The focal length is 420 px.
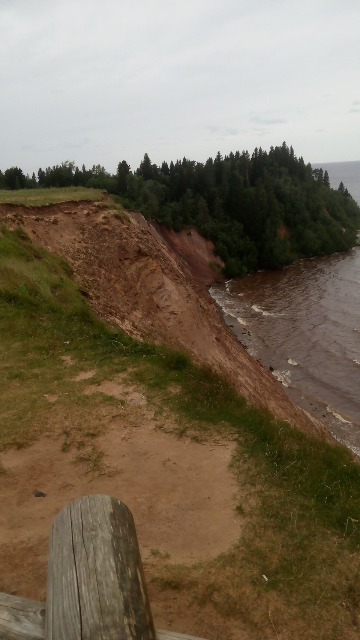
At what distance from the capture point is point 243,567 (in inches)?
161

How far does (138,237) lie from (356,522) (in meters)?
16.2

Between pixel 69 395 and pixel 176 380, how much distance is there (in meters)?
1.91

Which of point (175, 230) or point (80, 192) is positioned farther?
point (175, 230)

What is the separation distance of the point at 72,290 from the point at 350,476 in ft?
28.6

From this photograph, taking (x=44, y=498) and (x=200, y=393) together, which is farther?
(x=200, y=393)

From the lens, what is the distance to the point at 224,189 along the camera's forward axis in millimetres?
55156

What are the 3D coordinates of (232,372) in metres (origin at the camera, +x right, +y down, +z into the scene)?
(1.81, 1.79, 14.38)

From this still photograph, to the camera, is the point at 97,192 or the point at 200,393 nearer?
the point at 200,393

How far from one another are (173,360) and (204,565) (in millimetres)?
4464

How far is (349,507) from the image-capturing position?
16.4ft

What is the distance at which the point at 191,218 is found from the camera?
160 feet

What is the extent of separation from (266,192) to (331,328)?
110 feet

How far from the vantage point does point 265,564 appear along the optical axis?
162 inches

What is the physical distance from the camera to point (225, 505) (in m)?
4.92

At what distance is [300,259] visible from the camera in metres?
56.0

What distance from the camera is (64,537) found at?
8.43ft

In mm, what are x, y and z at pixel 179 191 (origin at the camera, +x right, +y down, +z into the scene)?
(-73, -16534, 53906)

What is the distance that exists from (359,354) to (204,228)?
1137 inches

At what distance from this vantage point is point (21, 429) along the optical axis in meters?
6.08

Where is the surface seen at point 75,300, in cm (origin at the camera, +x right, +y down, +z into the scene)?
(-282, -52, 1130)

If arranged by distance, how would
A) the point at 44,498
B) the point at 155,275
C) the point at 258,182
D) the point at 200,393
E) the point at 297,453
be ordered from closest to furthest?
1. the point at 44,498
2. the point at 297,453
3. the point at 200,393
4. the point at 155,275
5. the point at 258,182

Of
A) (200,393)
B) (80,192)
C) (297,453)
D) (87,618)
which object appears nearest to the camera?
(87,618)
